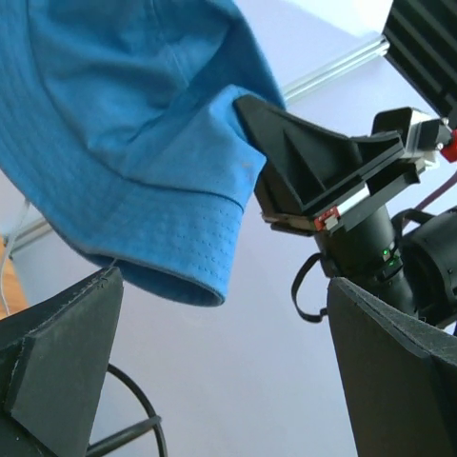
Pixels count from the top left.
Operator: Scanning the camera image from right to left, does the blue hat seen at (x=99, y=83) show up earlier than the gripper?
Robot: no
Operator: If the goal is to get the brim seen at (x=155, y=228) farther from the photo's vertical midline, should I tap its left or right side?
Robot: right
